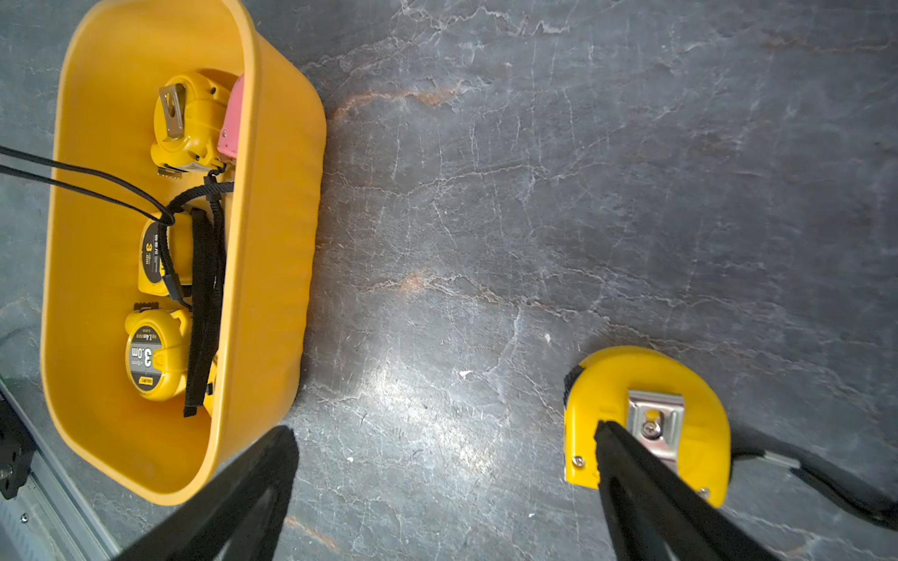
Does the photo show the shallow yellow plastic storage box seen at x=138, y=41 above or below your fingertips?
Above.

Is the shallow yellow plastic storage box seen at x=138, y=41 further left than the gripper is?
Yes.

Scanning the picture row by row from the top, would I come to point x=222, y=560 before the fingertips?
No.

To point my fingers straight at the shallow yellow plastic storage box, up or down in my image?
Up.

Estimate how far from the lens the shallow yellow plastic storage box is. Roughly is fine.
19 cm.

